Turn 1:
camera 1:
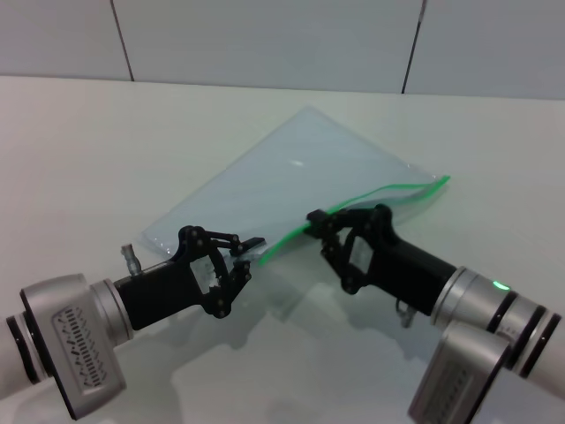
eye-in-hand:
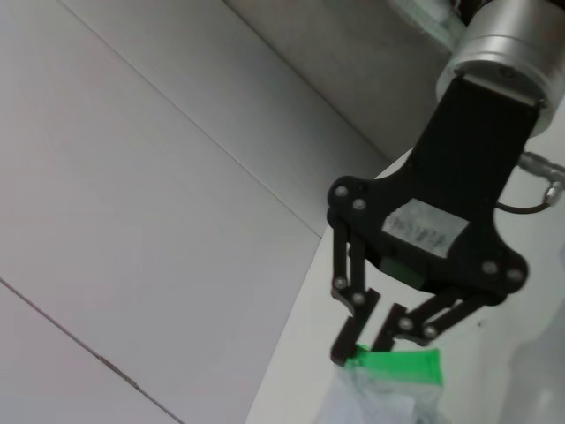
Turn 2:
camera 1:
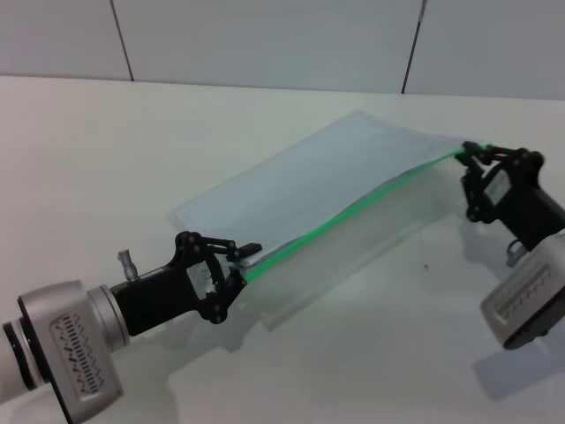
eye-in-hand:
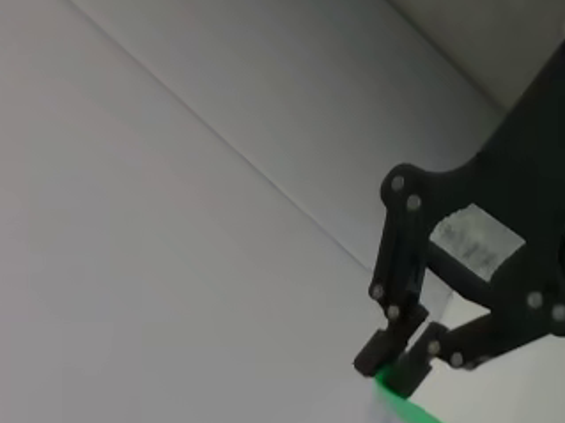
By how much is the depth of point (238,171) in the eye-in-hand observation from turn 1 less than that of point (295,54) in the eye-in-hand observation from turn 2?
140 mm
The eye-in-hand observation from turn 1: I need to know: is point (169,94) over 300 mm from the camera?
yes
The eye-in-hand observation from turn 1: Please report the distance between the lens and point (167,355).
approximately 566 mm
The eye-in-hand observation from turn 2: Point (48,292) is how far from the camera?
approximately 641 mm
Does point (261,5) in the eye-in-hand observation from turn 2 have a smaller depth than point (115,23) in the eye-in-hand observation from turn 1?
no
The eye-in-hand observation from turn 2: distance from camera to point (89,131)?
approximately 740 mm
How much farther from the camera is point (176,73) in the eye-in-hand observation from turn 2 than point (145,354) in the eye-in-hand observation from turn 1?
281 mm
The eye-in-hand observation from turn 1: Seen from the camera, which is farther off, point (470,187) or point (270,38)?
point (270,38)
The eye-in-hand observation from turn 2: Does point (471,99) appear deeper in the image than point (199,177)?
yes
